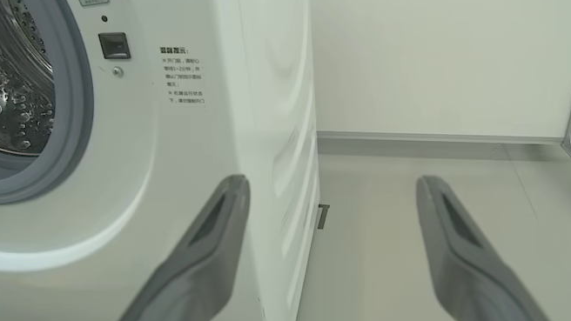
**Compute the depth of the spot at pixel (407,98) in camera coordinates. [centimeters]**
Around 99.5 cm.

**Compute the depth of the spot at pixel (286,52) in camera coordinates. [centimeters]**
Around 56.9 cm.

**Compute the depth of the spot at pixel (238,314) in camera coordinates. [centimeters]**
Around 47.6 cm.

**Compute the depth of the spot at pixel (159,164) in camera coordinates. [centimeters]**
Around 39.1 cm.

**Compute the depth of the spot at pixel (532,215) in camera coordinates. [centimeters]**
Around 86.5 cm.

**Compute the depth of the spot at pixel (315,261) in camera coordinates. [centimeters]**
Around 80.2 cm.

